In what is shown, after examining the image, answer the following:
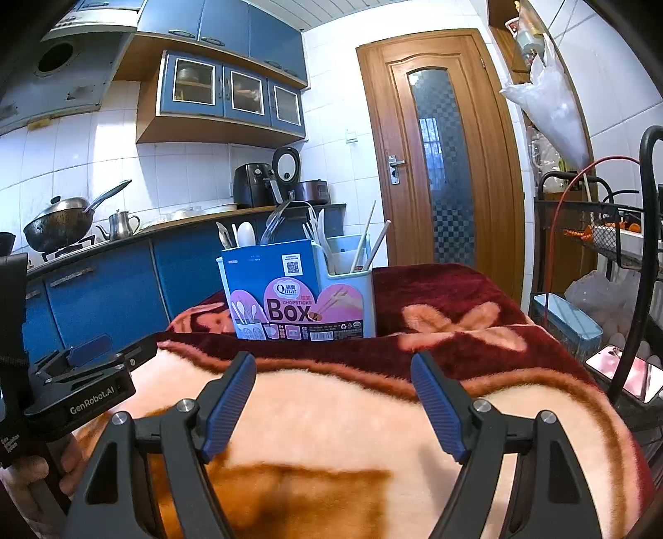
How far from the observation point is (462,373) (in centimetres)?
19.0

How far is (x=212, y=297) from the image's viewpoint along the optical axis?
1.709 ft

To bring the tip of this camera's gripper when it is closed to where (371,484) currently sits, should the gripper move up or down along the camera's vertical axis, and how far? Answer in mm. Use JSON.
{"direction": "down", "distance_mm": 73}

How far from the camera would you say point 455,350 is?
0.226 metres

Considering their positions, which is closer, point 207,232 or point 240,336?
point 240,336

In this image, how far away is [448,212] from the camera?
51.75 inches

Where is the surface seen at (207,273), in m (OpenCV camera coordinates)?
(-0.442, -0.050, 0.827)

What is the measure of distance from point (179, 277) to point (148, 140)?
34.11 inches

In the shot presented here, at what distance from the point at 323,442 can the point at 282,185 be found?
62.79 inches

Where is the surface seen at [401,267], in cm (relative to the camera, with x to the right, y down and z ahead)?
(15.8, -4.6, 56.5)

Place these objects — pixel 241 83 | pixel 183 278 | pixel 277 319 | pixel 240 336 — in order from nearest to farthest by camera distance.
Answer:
pixel 277 319 → pixel 240 336 → pixel 183 278 → pixel 241 83

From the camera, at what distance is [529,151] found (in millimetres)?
894

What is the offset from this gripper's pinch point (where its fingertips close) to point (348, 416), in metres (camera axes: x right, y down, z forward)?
(0.011, 0.057, 0.040)

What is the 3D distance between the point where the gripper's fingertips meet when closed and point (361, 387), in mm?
87

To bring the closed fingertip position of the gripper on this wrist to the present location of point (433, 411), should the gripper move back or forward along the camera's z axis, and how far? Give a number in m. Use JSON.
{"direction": "back", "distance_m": 0.043}

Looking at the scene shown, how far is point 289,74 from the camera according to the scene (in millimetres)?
1231

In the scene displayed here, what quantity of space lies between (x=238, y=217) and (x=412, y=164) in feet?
3.363

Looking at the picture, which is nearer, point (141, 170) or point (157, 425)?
point (157, 425)

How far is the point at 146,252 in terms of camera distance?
621mm

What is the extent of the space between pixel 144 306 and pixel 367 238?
2.307ft

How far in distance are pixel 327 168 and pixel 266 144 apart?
1.566ft

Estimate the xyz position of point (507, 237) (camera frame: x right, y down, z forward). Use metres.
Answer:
(0.995, -0.288, 1.177)

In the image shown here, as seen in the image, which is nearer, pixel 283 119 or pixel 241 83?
pixel 241 83

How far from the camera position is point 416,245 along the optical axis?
1466 millimetres

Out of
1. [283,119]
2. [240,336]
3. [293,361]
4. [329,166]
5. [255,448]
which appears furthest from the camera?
[329,166]

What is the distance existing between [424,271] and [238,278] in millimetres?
377

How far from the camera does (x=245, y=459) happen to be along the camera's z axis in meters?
0.133
